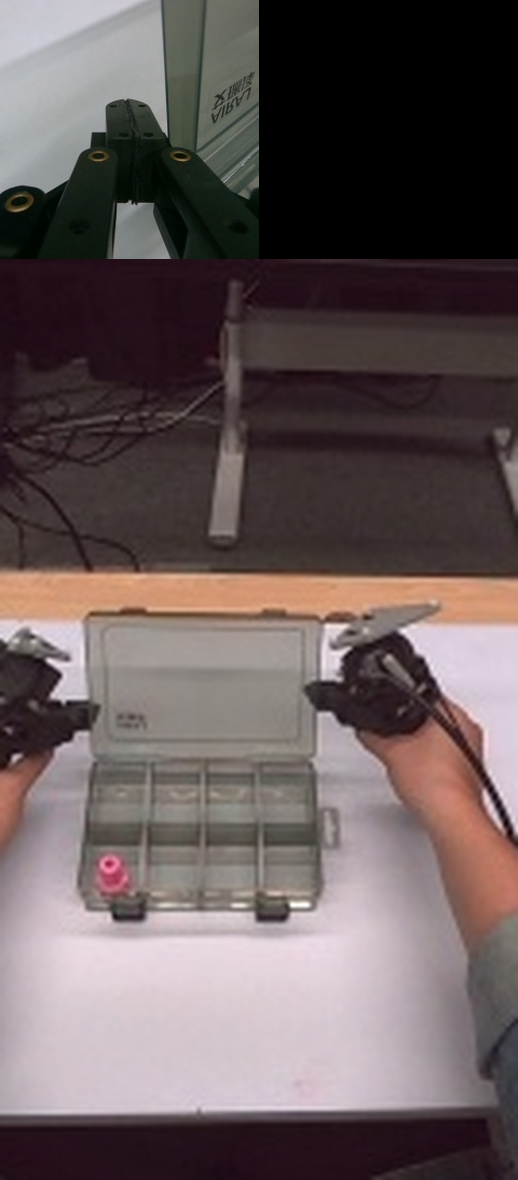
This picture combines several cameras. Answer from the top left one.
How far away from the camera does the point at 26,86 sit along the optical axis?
15.4cm

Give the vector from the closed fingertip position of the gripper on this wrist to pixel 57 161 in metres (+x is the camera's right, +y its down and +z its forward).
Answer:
(-0.043, 0.012, 0.022)

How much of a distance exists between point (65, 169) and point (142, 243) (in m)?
0.058

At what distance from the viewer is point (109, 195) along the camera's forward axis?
60mm

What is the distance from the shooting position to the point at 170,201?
7.4 centimetres

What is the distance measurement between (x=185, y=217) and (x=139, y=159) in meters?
0.029

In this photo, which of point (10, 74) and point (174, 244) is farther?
point (10, 74)

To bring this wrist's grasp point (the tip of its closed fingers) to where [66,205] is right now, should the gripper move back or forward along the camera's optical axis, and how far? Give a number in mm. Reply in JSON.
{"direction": "back", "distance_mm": 57}

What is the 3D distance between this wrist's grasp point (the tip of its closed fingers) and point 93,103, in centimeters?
5.5

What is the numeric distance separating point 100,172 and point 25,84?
11.4 centimetres

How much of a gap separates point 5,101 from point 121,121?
9.4cm

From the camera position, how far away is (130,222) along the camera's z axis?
5.01 inches

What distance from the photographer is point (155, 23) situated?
198mm

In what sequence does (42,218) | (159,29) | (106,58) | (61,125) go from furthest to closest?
1. (159,29)
2. (106,58)
3. (61,125)
4. (42,218)

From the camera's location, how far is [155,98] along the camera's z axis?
0.540ft

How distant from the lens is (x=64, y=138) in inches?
5.59

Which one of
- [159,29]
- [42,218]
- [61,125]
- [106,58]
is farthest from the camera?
[159,29]

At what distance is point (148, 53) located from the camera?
18.2cm

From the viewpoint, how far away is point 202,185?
0.066 meters

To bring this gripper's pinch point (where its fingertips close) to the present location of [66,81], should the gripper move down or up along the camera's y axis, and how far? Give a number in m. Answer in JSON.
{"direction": "up", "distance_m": 0.040}

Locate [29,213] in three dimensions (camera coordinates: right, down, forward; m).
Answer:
(-0.025, 0.021, 0.056)

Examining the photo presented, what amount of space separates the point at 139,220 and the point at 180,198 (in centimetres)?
7.2

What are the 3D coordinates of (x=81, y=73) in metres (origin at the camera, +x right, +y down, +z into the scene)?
(-0.035, -0.040, 0.164)

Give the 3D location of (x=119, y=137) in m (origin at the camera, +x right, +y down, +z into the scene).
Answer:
(-0.004, 0.003, 0.085)

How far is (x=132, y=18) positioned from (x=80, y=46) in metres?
0.054

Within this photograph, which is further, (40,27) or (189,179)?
(40,27)

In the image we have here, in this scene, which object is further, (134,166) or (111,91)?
(111,91)
